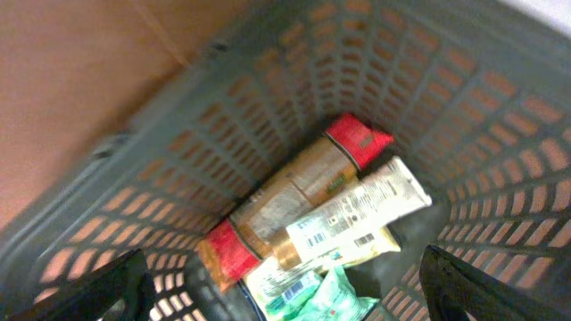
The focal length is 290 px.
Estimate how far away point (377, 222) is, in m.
0.384
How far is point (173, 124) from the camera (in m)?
0.243
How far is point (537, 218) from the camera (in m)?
0.212
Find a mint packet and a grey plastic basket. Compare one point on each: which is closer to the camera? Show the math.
Mint packet: at (284, 307), depth ≈ 37.8 cm
Grey plastic basket: at (447, 70), depth ≈ 25.4 cm
Comparison: 25.4 < 37.8
Answer: grey plastic basket
